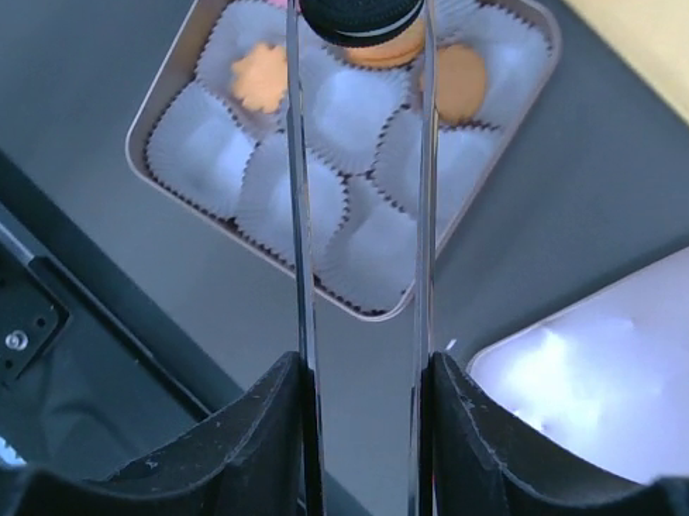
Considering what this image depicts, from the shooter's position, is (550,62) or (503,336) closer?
(550,62)

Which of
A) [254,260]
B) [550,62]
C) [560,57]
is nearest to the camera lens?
[550,62]

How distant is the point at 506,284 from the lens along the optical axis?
330 mm

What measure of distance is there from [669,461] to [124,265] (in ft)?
1.226

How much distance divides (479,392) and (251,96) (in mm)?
282

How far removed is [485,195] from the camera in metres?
0.332

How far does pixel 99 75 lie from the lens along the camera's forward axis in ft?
1.281

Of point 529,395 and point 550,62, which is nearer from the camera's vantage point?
point 550,62

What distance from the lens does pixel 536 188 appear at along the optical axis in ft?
1.067

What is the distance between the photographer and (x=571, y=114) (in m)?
0.320

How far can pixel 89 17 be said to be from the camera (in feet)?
1.283

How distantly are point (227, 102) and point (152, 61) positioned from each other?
7.5cm

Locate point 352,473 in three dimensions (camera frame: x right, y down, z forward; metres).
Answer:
(0.006, 0.142, 0.357)

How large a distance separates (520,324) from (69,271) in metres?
0.317

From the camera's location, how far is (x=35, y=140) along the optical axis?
0.404 meters

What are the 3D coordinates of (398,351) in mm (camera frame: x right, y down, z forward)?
(34, 60, 347)

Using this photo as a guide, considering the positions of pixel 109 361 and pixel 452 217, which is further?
pixel 109 361

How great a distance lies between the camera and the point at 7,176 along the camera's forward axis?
41.4 cm

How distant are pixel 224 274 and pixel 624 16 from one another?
290 millimetres

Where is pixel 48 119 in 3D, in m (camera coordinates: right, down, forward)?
(-0.205, -0.096, 0.401)

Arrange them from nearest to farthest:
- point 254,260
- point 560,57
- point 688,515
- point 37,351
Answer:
point 688,515 → point 560,57 → point 254,260 → point 37,351

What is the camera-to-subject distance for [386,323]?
0.348 m

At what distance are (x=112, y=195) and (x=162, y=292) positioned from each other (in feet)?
0.248
